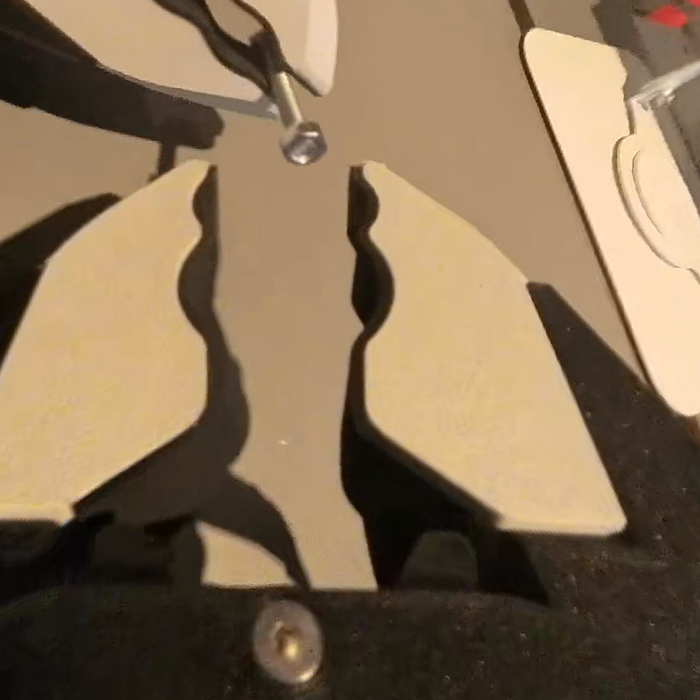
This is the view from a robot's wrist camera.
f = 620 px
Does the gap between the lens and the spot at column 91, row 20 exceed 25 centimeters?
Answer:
nope
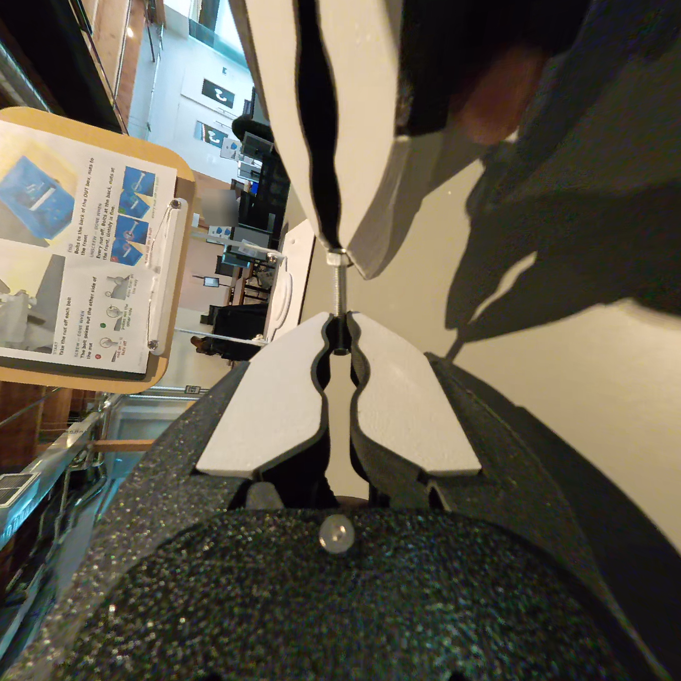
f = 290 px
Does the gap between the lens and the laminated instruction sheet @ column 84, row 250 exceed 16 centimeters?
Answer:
yep
